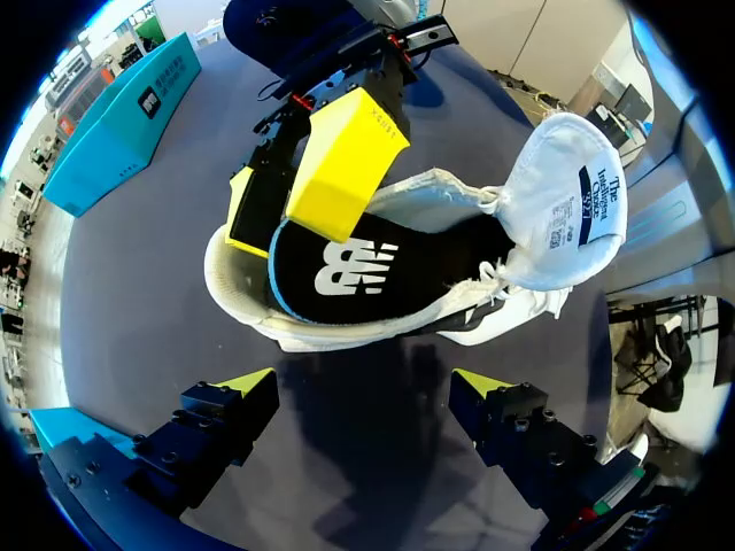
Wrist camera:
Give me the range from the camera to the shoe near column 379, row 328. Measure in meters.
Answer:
It's about 0.111 m away.
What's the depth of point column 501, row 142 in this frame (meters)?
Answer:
I'd estimate 0.256 m.
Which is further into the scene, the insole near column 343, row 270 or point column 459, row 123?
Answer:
Point column 459, row 123, by depth.
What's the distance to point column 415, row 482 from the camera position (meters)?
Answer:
Close to 0.166 m.
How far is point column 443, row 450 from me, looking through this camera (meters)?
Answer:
About 0.174 m from the camera.
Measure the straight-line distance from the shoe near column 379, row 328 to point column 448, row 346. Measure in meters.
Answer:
Roughly 0.113 m in a straight line.
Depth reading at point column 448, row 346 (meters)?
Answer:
It's about 0.197 m away.
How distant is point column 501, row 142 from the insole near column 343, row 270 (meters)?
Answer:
Best guess: 0.300 m.
